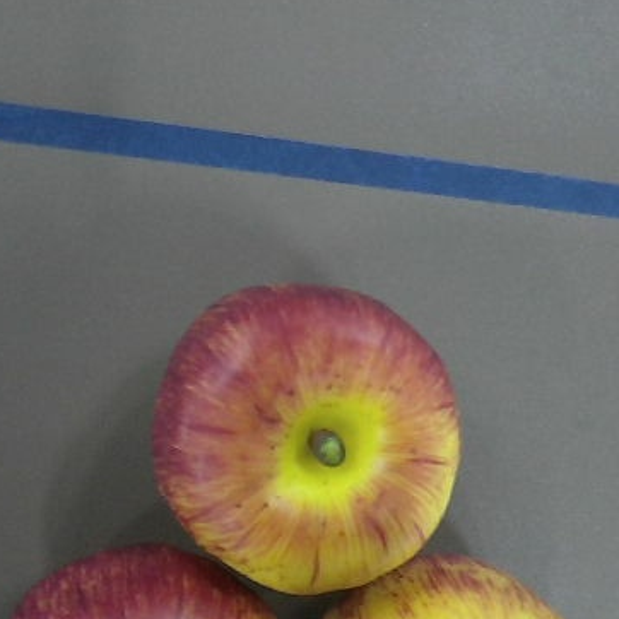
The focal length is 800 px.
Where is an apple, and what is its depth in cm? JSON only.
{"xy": [306, 424], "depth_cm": 16.3}
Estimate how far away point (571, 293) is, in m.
0.231
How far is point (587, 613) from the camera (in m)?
0.241
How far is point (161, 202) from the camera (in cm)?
21.2
